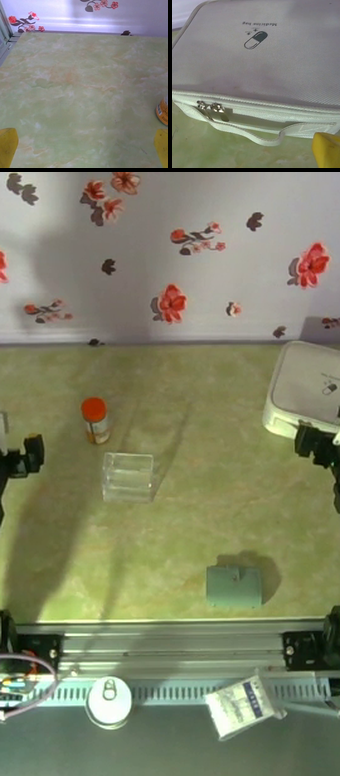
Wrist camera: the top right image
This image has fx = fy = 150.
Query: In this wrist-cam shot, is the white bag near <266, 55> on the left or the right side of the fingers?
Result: Right.
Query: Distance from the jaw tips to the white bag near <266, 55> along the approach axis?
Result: 11.6cm.
